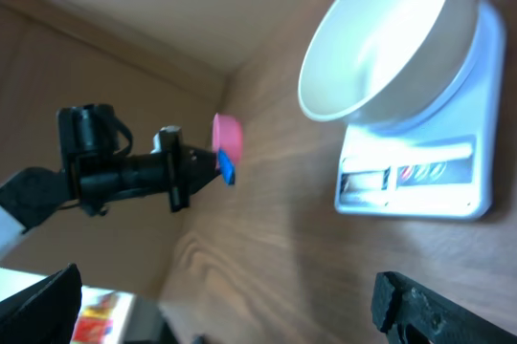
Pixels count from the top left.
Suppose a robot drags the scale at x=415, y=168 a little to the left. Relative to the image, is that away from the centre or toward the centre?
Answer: toward the centre
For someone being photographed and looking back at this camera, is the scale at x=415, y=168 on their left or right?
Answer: left
